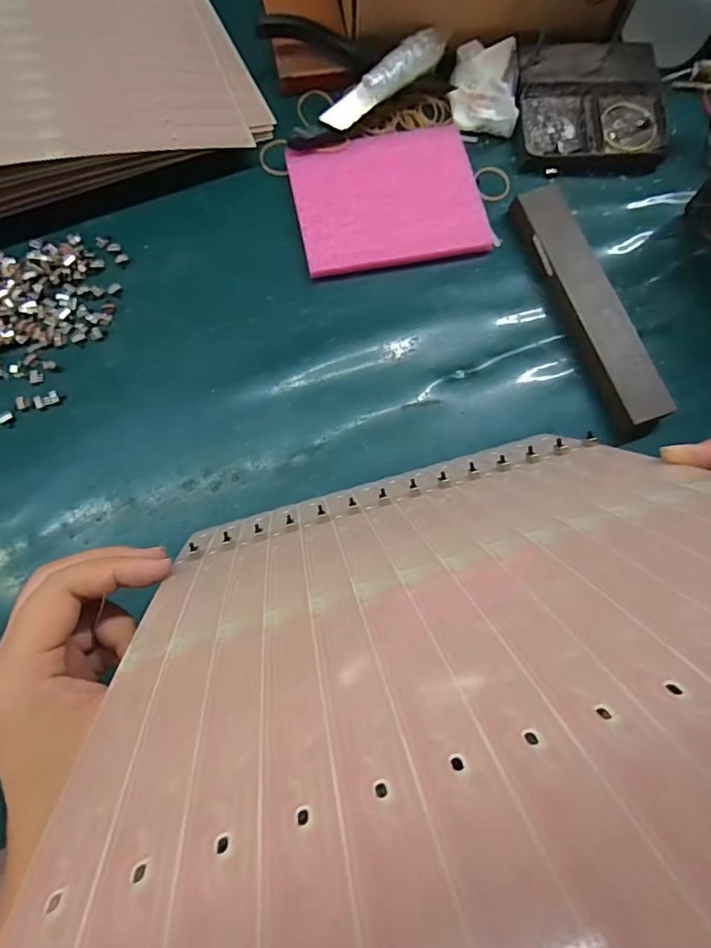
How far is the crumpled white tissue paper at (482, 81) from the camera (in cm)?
39.2
